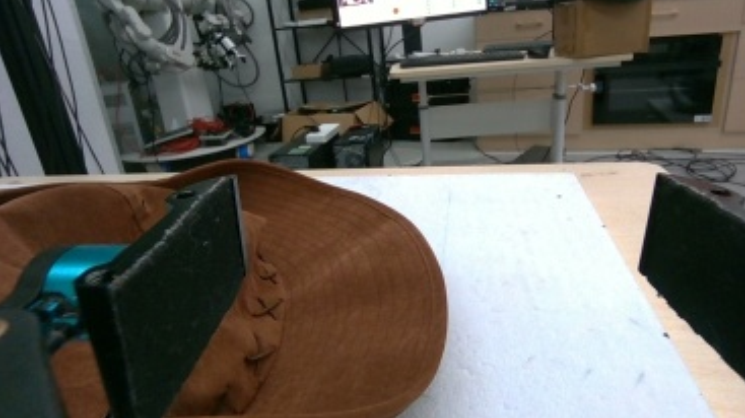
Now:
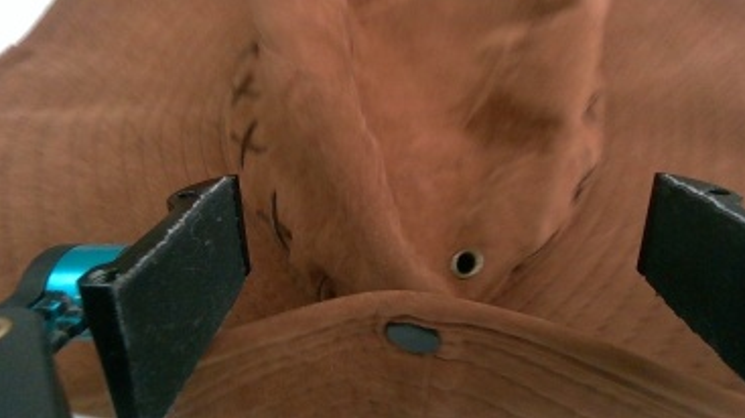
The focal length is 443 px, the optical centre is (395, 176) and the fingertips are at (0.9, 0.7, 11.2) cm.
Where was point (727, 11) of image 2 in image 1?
[360, 231]
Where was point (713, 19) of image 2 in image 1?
[352, 237]
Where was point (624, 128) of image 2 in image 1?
[297, 318]
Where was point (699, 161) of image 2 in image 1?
[345, 315]
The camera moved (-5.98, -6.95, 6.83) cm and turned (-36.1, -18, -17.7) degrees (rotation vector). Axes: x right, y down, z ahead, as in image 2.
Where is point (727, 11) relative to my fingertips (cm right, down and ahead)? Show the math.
In image 1: (360, 231)
Lens distortion: small
Without the rotation = (360, 231) rotated by (36.1, 18, 17.7) degrees = (541, -61)
Parallax in x = 541 - 727 = -186 px
Pixels from centre = 541 - 395 = 146 px
Depth = (focal length * move right - pixels from centre * move ahead) / parallax = (443 * (-5.98) - 146 * 6.83) / (-186) = (-2649.14 - 997.18) / (-186) = -3646.32 / (-186) = 19.6 cm
Right of the camera ≈ 14.9 cm
Down from the camera ≈ -7.4 cm
From the fingertips = (right, down, depth) - fingertips = (14.9, -7.4, 19.6) - (0.9, 0.7, 11.2) = (14.0, -8.1, 8.4) cm
Between the fingers? no
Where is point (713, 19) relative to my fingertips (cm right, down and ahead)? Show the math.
In image 1: (352, 237)
Lens distortion: small
Without the rotation = (352, 237) rotated by (36.1, 18, 17.7) degrees = (529, -56)
Parallax in x = 529 - 713 = -184 px
Pixels from centre = 529 - 395 = 134 px
Depth = (focal length * move right - pixels from centre * move ahead) / parallax = (443 * (-5.98) - 134 * 6.83) / (-184) = (-2649.14 - 915.22) / (-184) = -3564.36 / (-184) = 19.4 cm
Right of the camera ≈ 14.1 cm
Down from the camera ≈ -6.9 cm
From the fingertips = (right, down, depth) - fingertips = (14.1, -6.9, 19.4) - (0.9, 0.7, 11.2) = (13.2, -7.6, 8.2) cm
Between the fingers? no
